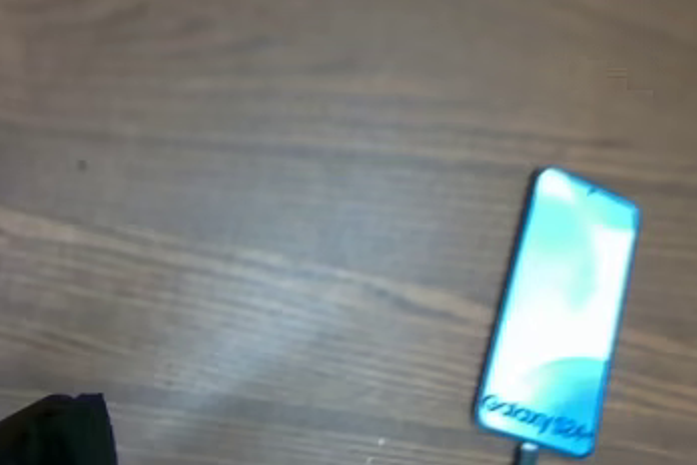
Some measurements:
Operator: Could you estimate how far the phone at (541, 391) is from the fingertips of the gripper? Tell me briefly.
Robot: Something like 28.9 centimetres.
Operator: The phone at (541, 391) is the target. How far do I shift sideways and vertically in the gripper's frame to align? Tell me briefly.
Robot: It's 7.3 centimetres right and 18.4 centimetres down.
